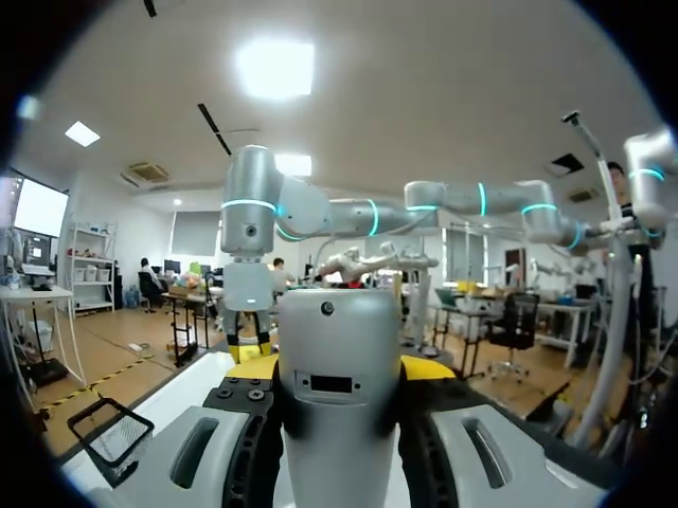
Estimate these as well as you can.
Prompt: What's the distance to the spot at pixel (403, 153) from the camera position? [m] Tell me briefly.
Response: From the lens, the spot at pixel (403, 153) is about 2.71 meters away.

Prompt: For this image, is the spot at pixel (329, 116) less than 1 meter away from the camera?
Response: Nope

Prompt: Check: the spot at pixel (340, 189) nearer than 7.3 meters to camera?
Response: Yep

